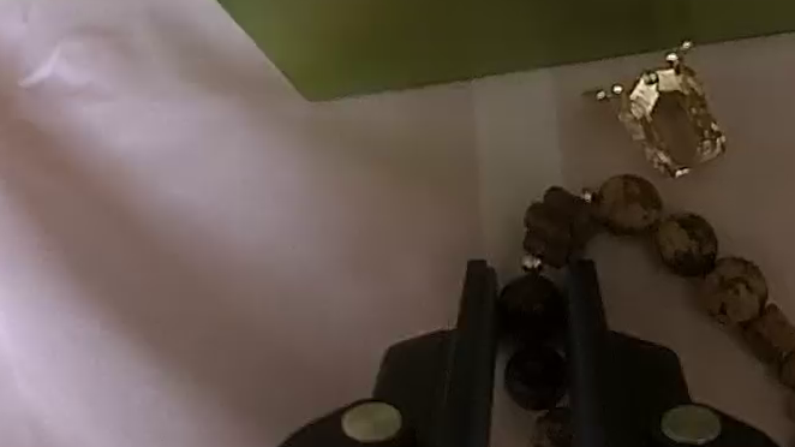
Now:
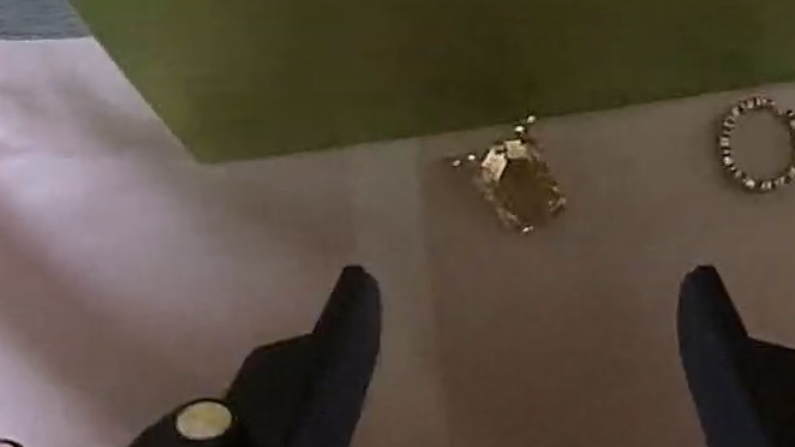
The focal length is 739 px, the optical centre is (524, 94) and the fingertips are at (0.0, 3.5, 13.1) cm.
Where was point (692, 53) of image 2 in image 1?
out of view
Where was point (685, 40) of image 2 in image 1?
out of view
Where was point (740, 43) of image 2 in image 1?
out of view
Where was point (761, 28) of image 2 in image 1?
out of view
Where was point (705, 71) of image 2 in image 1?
out of view
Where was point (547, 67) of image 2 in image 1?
out of view
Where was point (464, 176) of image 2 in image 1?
[610, 111]
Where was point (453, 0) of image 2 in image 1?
out of view
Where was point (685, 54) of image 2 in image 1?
out of view
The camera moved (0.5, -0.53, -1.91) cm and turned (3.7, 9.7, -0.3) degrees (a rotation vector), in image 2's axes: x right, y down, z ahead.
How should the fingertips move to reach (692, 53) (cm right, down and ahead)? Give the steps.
Same point in image 1: out of view, so can't triangulate
Estimated depth ≈ 14.8 cm
Right of the camera = (x − centre x) × depth / focal length = (692 − 524) × 14.8 / 739 = 3.4 cm
Down from the camera = (y − centre y) × depth / focal length = (53 − 94) × 14.8 / 739 = -0.8 cm
Offset = (right, down, depth) − fingertips = (3.4, -0.8, 14.8) − (0.0, 3.5, 13.1) = (3.4, -4.3, 1.7) cm
Between the fingers? no
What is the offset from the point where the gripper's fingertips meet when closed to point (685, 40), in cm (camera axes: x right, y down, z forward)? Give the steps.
Same point in image 1: out of view, so can't triangulate
Estimated depth ≈ 14.2 cm
Right of the camera = (x − centre x) × depth / focal length = (685 − 524) × 14.2 / 739 = 3.1 cm
Down from the camera = (y − centre y) × depth / focal length = (40 − 94) × 14.2 / 739 = -1.0 cm
Offset = (right, down, depth) − fingertips = (3.1, -1.0, 14.2) − (0.0, 3.5, 13.1) = (3.1, -4.5, 1.1) cm
Between the fingers? no
